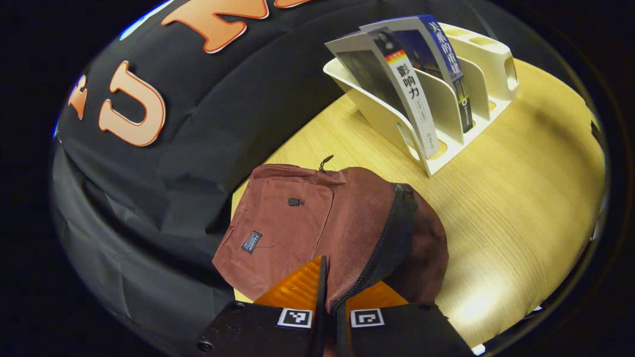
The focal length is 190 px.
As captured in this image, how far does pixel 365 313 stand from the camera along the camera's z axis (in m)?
0.060

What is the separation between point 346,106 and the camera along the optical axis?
515 mm

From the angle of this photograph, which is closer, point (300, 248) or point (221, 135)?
point (300, 248)

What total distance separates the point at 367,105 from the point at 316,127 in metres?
0.296

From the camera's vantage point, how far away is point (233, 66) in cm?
35.1

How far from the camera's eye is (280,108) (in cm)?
50.7

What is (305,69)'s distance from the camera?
1.421 ft

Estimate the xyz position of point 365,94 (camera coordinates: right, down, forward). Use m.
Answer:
(0.064, -0.130, 0.224)

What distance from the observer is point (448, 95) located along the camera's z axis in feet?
0.553

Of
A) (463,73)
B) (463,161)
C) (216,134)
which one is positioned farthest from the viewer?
(216,134)

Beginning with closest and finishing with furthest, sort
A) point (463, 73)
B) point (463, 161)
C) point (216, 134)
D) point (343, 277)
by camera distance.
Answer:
point (343, 277), point (463, 73), point (463, 161), point (216, 134)

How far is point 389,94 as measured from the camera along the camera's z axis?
0.720ft

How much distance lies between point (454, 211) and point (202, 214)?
0.769 m

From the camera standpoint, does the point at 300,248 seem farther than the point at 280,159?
No

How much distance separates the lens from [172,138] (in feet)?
1.459

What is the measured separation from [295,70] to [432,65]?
36.6 centimetres

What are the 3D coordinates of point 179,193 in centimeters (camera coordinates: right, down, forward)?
(-55.5, 6.1, 59.7)

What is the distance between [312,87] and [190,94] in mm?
352

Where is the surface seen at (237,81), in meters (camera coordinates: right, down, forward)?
(-0.209, -0.284, 0.391)

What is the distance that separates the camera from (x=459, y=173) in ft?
0.725

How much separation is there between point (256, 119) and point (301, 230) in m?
0.395

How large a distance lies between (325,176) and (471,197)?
231mm

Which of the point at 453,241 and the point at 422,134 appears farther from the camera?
the point at 422,134
